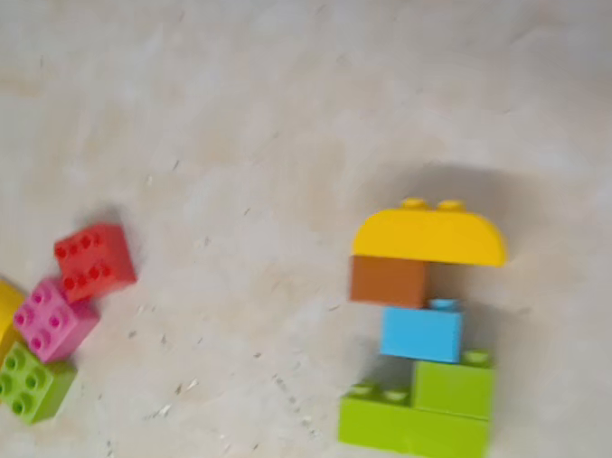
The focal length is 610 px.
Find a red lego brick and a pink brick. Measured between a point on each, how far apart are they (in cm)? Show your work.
Red lego brick: pixel (92, 256), depth: about 32.2 cm
Pink brick: pixel (56, 323), depth: about 32.9 cm
Gap across the image: about 4.0 cm
Depth gap = 32.9 - 32.2 = 0.7 cm
Total distance = sqrt(gap across the image^2 + depth gap^2) = sqrt(4.0^2 + 0.7^2) = 4.1 cm
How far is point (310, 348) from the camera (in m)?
0.303
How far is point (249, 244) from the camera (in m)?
0.311
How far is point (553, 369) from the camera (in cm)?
26.6
